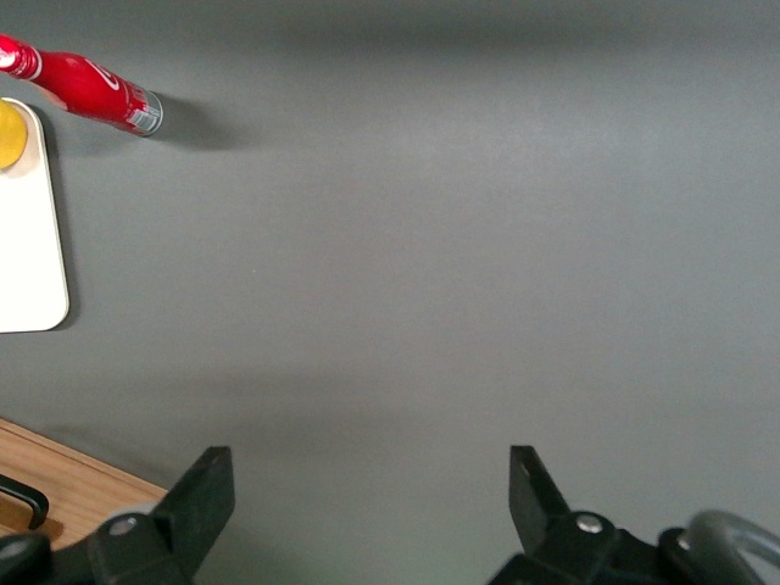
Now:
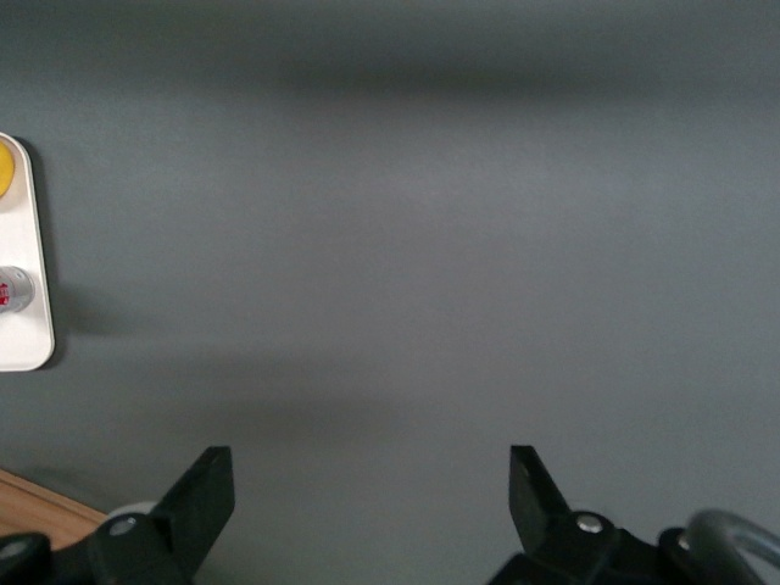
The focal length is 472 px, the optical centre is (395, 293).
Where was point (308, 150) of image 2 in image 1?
[308, 109]
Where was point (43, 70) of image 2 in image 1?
[51, 37]
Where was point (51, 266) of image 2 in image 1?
[64, 228]
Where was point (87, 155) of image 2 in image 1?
[95, 119]
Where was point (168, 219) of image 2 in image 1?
[175, 180]
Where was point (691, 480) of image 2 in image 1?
[694, 429]
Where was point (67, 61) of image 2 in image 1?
[74, 28]
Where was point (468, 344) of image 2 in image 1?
[469, 296]
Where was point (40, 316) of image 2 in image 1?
[54, 277]
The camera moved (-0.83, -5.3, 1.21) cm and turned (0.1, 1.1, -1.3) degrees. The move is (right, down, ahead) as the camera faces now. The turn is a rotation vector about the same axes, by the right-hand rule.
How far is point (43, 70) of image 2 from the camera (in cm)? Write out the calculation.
Match in image 1: (51, 37)
Lens distortion: small
With the camera's turn undone = (51, 37) rotated by (-0.1, -1.1, 1.3) degrees = (43, 26)
Shift in y = 26 - 70 = -44 px
Pixels from centre = 26 - 293 = -267 px
Depth = (focal length · move down - pixels from centre · move ahead) / shift = (472 · (-5.3) - (-267) · 1.21) / (-44) = (-2501.6 - (-323.07)) / (-44) = -2178.53 / (-44) = 49.5 cm
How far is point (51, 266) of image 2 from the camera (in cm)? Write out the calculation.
Match in image 1: (64, 228)
Lens distortion: small
With the camera's turn undone = (64, 228) rotated by (-0.1, -1.1, 1.3) degrees = (52, 220)
Shift in y = 220 - 266 = -46 px
Pixels from centre = 220 - 293 = -73 px
Depth = (focal length · move down - pixels from centre · move ahead) / shift = (472 · (-5.3) - (-73) · 1.21) / (-46) = (-2501.6 - (-88.33)) / (-46) = -2413.27 / (-46) = 52.5 cm
